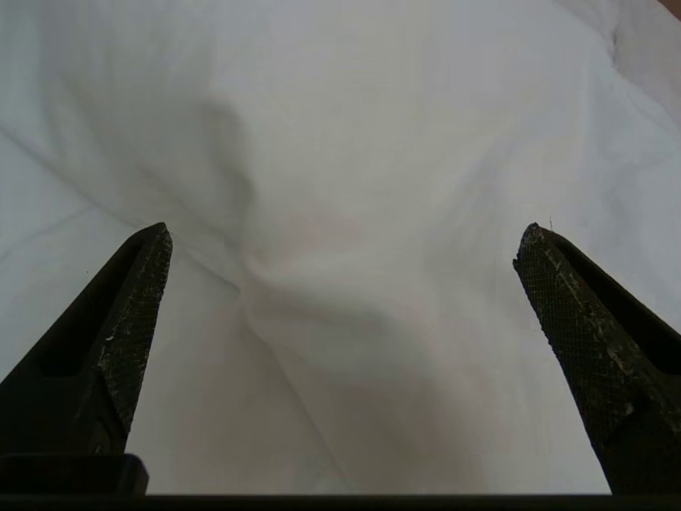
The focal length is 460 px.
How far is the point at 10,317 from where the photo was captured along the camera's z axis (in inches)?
7.36

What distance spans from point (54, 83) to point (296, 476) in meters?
0.220

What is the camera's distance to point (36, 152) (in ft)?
0.655

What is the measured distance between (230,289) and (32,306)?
0.087 m

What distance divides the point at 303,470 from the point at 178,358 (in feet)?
0.266

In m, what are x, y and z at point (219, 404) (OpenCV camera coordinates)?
(-0.057, 0.070, 0.211)

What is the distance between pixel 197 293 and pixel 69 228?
6.5 cm

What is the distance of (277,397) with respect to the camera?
0.224 meters

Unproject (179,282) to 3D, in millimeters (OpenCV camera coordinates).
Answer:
(-78, 13, 217)

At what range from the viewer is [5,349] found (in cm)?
18.5

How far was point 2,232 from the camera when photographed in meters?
0.190

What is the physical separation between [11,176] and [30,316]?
6.3 centimetres

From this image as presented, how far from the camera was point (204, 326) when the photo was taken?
217 mm

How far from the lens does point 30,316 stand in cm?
18.9

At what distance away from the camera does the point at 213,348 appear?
8.52 inches

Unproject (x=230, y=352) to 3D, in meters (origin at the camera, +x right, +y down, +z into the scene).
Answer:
(-0.054, 0.047, 0.220)

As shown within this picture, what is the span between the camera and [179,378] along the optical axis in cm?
20.6

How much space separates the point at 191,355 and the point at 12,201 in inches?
4.13
